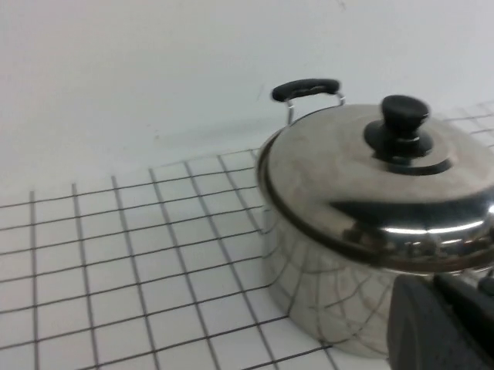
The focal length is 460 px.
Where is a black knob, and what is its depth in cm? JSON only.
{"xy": [405, 113], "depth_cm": 35.7}
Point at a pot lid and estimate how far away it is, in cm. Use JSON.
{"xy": [391, 190], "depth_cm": 34.4}
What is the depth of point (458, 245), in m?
0.326
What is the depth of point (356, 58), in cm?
63.4
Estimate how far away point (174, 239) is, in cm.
51.7
